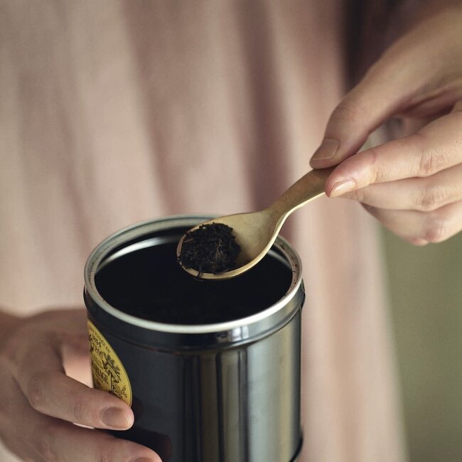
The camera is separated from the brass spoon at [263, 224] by 343 millimetres.
